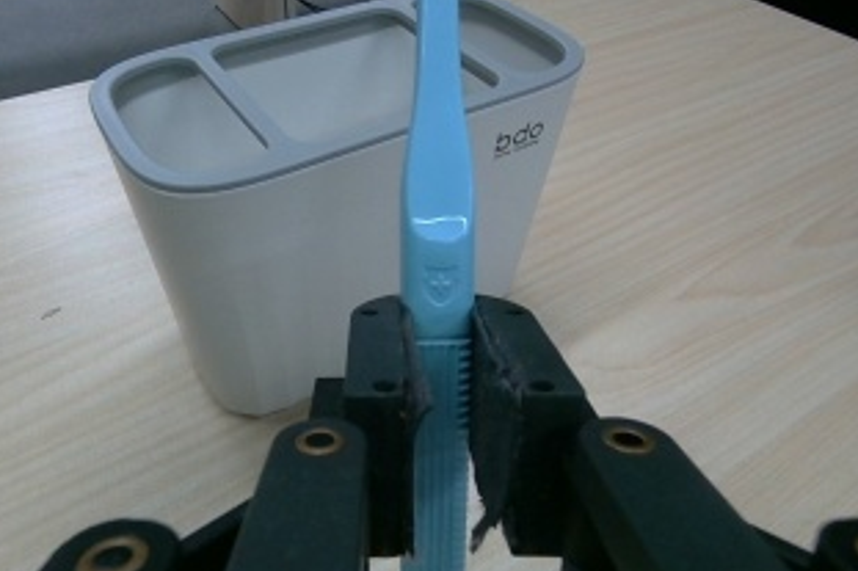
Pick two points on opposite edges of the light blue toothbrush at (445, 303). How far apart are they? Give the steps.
True size: about 1.0 cm
Edges: (406, 303), (473, 303)
Size in the image = 473 - 406 = 67 px
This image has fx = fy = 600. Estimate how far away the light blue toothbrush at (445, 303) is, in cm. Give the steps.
Distance = focal length * true size / size in the image = 600 * 1.0 / 67 = 9.0 cm
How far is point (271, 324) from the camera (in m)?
0.187
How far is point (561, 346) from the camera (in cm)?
25.8
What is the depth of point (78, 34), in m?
1.855
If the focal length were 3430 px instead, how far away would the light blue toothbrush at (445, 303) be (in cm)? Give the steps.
Distance = focal length * true size / size in the image = 3430 * 1.0 / 67 = 51.2 cm
